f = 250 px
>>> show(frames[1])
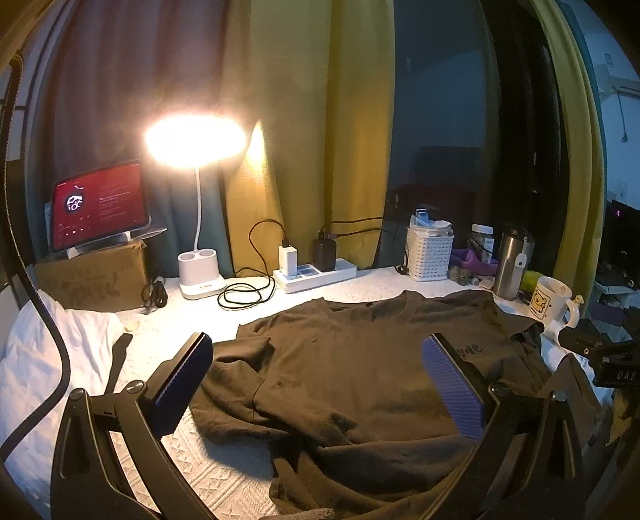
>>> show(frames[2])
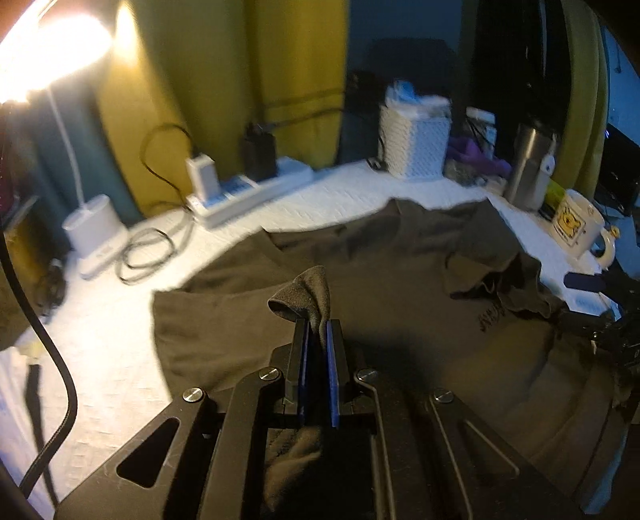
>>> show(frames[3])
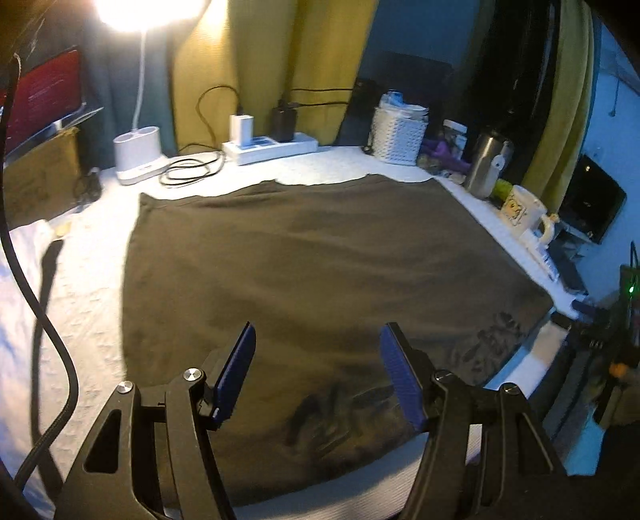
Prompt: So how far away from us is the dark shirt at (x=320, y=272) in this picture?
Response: About 9.1in.

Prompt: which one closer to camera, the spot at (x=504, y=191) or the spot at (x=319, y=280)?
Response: The spot at (x=319, y=280) is closest.

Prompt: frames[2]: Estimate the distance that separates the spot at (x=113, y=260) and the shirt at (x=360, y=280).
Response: I'd say 13.1in.

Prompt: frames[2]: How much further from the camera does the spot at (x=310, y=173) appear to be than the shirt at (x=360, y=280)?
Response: 5.5in, approximately.

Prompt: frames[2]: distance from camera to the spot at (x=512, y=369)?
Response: I'd say 5.6in.

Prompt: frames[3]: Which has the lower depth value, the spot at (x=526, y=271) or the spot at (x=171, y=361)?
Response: That would be the spot at (x=171, y=361).

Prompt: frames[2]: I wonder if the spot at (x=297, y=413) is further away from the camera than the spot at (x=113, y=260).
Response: Nope.

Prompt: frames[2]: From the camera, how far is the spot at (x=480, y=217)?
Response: Roughly 11.0in.

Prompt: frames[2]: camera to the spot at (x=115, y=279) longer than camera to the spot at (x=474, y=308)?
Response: Yep.

